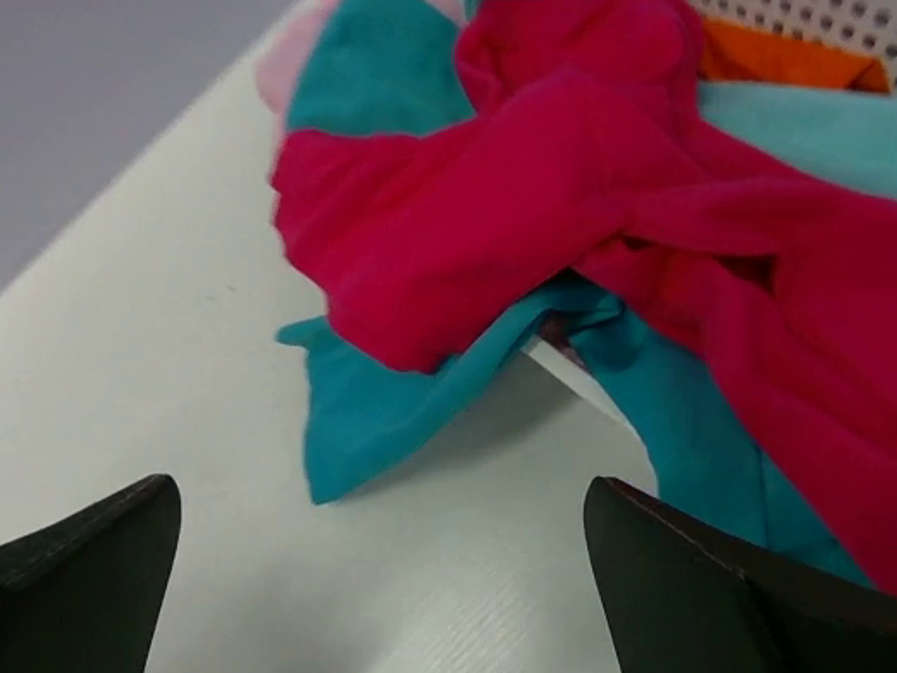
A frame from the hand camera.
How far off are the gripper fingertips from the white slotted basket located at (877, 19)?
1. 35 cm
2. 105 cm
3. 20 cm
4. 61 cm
1
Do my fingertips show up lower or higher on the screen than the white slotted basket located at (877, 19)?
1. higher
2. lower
2
